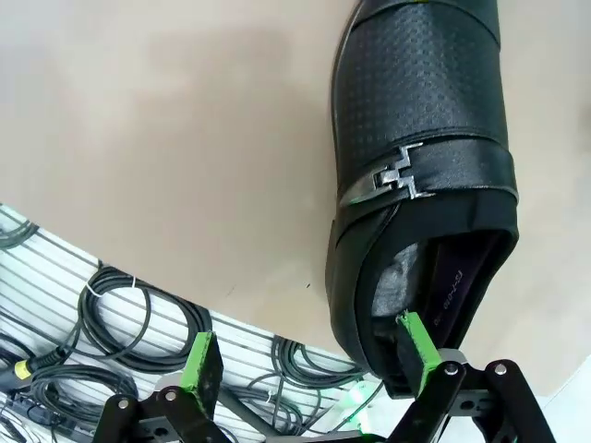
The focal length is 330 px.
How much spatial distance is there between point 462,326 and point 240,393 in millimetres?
419

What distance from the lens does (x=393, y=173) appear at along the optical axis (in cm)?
13.8

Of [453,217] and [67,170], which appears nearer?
[453,217]

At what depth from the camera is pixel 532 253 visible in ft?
0.787

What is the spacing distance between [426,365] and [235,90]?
15.8 cm

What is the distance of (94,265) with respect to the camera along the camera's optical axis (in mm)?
360

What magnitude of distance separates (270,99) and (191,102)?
4.4 cm

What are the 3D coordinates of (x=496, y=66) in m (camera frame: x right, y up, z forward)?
(0.108, 0.085, 0.142)

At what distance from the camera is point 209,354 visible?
119 millimetres

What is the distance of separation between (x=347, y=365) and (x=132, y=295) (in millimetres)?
326

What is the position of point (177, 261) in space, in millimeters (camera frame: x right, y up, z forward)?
(-78, -24, 212)

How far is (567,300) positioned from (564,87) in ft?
0.780

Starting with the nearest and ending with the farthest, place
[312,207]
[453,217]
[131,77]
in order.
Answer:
[453,217]
[131,77]
[312,207]

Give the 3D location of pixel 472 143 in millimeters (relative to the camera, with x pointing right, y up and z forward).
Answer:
(78, 36, 129)

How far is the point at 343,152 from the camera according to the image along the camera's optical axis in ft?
0.535

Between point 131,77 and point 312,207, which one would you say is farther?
point 312,207

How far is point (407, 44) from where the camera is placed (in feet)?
0.448

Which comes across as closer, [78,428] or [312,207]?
[312,207]

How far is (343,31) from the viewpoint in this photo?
16.0cm

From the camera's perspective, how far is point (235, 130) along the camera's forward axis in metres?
0.179

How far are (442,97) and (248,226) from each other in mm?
133

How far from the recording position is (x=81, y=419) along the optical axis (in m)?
0.458

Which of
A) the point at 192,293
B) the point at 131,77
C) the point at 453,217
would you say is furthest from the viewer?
the point at 192,293
